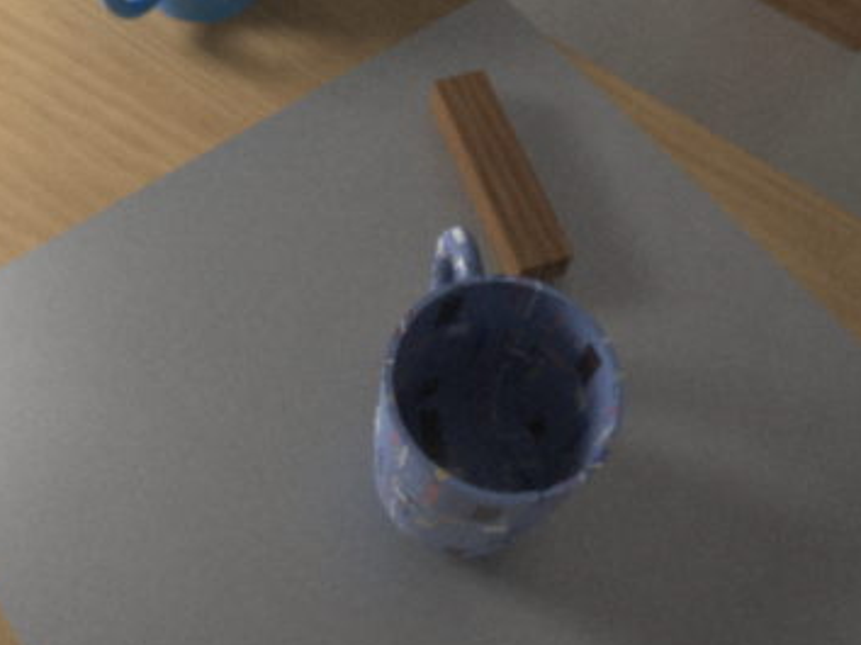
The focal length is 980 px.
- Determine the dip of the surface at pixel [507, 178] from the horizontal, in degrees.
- 0°
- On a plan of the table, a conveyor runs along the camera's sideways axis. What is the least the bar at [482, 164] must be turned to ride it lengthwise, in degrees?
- 70°
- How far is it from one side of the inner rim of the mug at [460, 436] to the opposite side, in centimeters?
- 7 centimeters
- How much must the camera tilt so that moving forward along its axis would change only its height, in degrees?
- 26°
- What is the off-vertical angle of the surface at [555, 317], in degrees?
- 0°
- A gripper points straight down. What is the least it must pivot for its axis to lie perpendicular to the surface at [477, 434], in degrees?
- 0°
